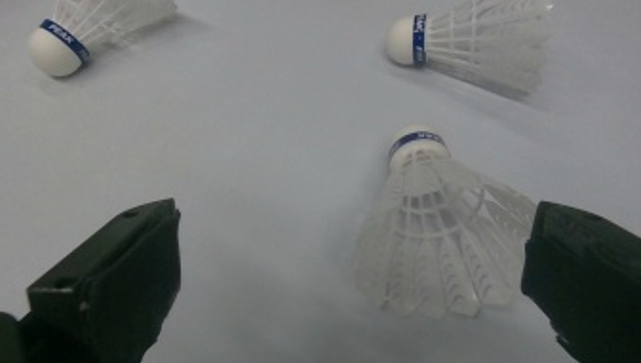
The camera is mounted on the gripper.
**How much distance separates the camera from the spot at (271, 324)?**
about 15.6 centimeters

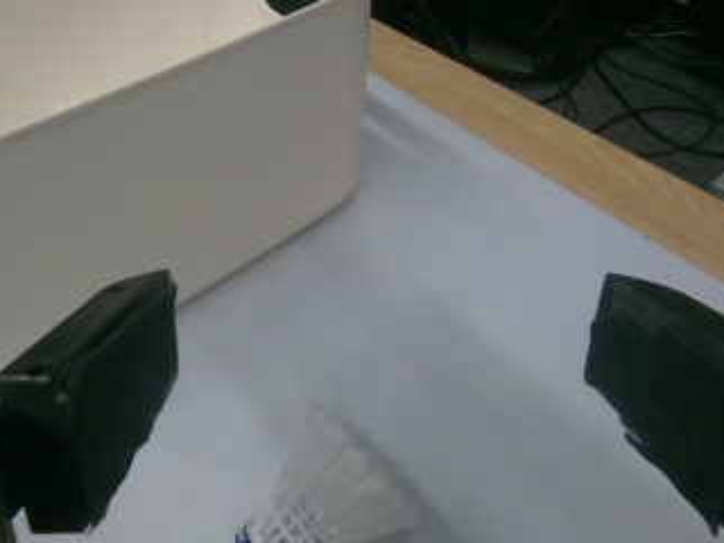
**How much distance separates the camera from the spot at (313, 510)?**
about 18.7 centimeters

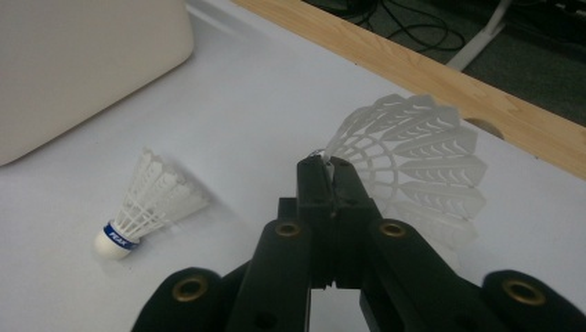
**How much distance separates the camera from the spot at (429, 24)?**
about 151.6 centimeters

